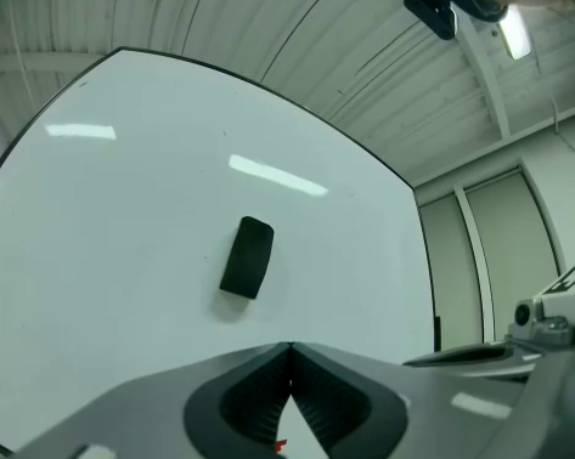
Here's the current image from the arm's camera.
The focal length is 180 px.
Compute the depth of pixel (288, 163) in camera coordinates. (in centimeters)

The camera is 37.7 cm from pixel (288, 163).

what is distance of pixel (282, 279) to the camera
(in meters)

Roughly 0.276 m from the viewpoint.

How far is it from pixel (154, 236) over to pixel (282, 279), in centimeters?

Around 19.1 cm.

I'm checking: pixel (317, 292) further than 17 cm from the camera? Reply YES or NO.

YES

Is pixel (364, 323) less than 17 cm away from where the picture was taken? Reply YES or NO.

NO

